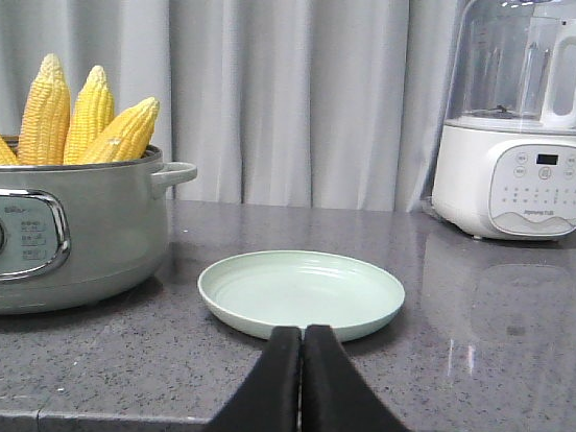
fingertips → the pot	37cm.
